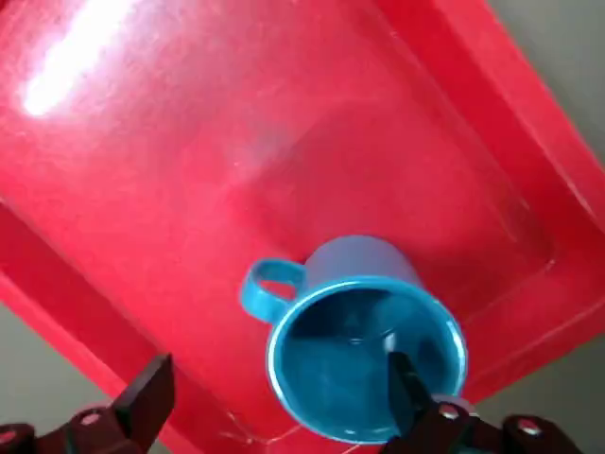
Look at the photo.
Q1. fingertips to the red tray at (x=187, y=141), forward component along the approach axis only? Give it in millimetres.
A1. That'd be 44 millimetres.

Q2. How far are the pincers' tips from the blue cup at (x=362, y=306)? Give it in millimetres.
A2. Something like 64 millimetres.

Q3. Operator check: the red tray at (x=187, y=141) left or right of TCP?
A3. Easy: left.

